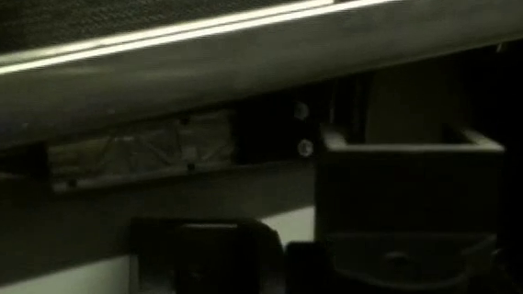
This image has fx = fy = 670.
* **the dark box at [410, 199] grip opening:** 2 cm
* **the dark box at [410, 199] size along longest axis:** 4 cm
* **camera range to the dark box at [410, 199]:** 15 cm
